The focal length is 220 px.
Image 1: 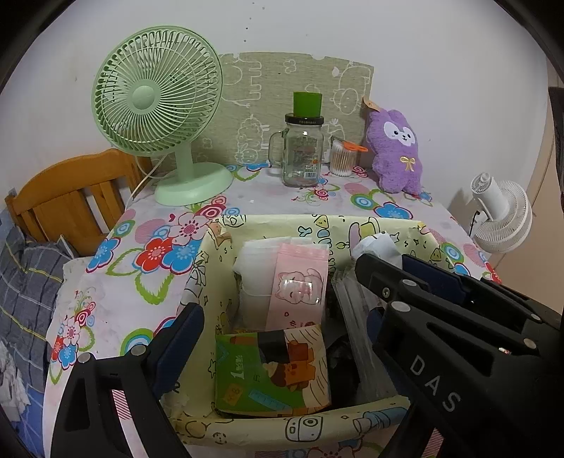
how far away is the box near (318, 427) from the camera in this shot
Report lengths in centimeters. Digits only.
6.6
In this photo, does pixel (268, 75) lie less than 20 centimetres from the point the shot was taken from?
nope
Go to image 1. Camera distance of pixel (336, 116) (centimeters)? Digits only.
44.7
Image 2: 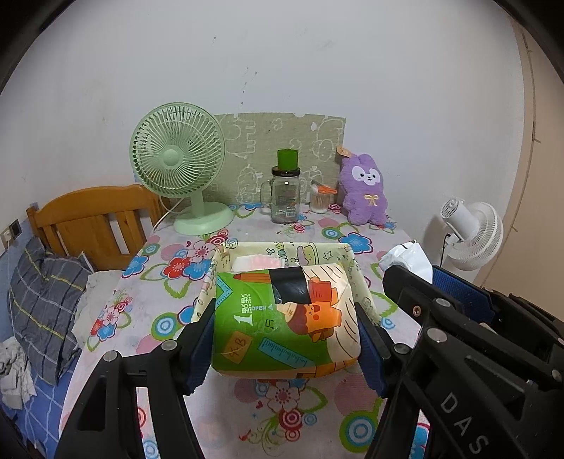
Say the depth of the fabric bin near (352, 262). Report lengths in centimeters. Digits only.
28.5
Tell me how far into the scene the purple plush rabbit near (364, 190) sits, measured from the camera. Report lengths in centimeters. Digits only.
55.1
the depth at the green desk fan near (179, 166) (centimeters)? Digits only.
37.6
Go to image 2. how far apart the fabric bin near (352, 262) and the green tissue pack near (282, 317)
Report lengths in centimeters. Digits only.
21.0
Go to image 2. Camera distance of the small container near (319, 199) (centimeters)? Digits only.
60.3
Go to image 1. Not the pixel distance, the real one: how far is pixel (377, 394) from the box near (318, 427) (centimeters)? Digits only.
5.6
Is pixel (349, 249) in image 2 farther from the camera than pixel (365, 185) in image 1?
nope
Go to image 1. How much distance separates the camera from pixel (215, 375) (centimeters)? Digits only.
11.6
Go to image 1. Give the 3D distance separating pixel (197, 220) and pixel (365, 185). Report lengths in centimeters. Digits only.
35.3
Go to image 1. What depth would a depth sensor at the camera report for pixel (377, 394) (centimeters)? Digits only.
10.0
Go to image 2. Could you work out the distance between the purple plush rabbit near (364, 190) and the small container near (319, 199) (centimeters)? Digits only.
13.0
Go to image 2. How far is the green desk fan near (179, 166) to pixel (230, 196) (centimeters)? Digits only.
28.9
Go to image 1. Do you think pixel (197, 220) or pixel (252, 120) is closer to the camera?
pixel (197, 220)
